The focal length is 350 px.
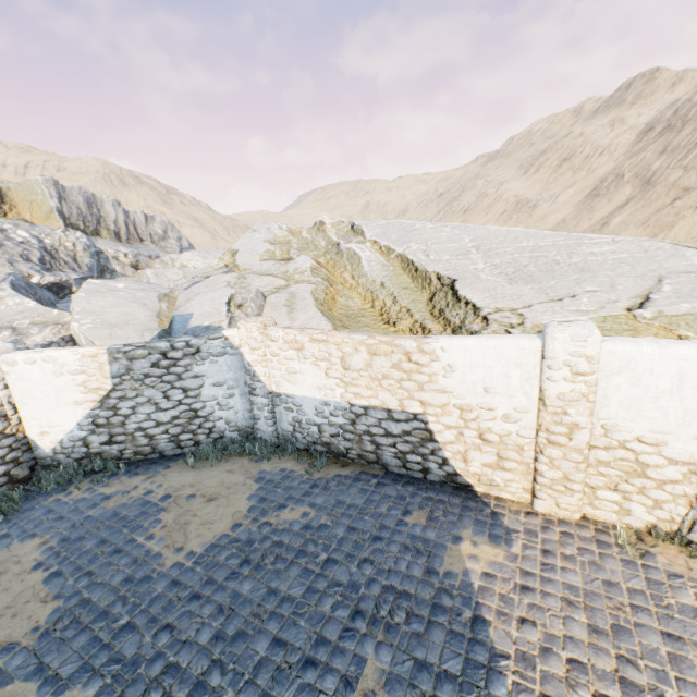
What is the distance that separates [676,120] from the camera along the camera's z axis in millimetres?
49750

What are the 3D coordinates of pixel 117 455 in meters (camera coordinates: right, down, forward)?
(-5.76, 2.67, 8.68)

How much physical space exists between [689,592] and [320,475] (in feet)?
19.3

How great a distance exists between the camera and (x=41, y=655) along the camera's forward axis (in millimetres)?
4461

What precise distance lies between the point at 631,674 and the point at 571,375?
11.3ft

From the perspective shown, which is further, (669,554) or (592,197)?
(592,197)

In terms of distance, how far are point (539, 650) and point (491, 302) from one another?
665 centimetres

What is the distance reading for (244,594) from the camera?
5.04m

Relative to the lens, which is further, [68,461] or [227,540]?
[68,461]

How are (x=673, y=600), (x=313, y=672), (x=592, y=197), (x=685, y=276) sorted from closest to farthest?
(x=313, y=672) < (x=673, y=600) < (x=685, y=276) < (x=592, y=197)

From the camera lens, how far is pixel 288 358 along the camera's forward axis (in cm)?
798

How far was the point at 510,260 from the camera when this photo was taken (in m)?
9.89

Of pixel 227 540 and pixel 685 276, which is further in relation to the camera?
pixel 685 276

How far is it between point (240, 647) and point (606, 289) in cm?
955

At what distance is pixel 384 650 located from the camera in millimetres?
4176

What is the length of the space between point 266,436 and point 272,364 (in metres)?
1.88

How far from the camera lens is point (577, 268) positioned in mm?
8797

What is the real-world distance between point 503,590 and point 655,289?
7.01 m

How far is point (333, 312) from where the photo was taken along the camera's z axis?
1157cm

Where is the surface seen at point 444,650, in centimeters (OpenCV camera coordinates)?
(114, 357, 412)

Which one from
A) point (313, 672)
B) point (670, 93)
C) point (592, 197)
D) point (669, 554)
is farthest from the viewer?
point (670, 93)

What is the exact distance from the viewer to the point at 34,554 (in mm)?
6082

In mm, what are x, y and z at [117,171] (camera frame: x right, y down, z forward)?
(-44866, -34309, 67562)
